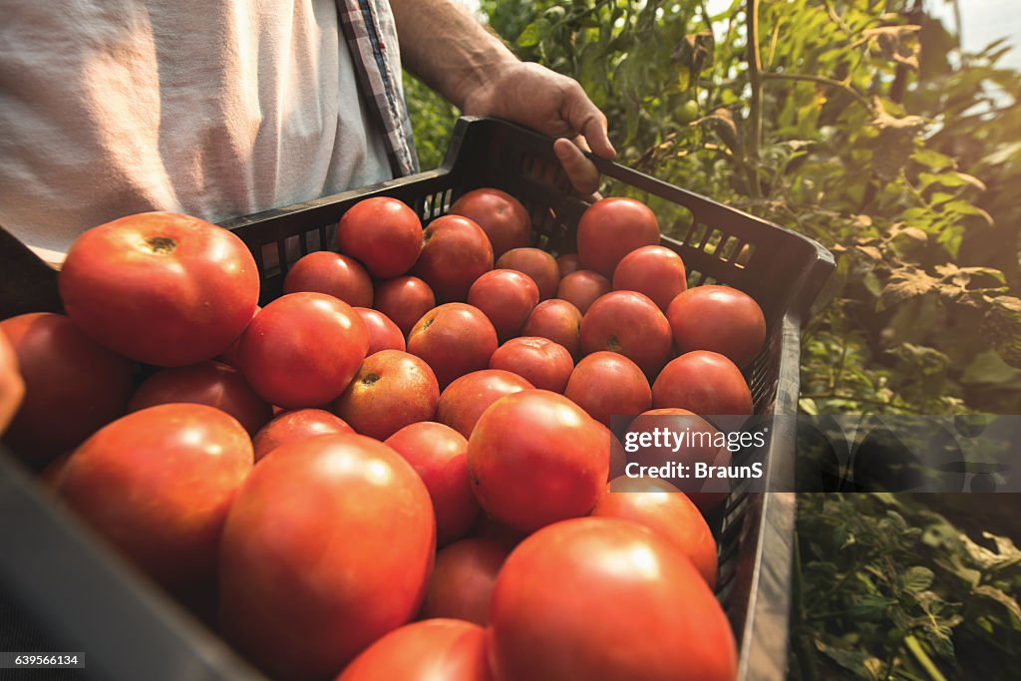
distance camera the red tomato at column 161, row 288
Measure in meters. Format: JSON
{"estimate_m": 0.276}
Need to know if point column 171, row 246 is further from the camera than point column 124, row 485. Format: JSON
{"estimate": true}
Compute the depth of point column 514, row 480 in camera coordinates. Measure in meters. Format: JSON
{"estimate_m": 0.275}
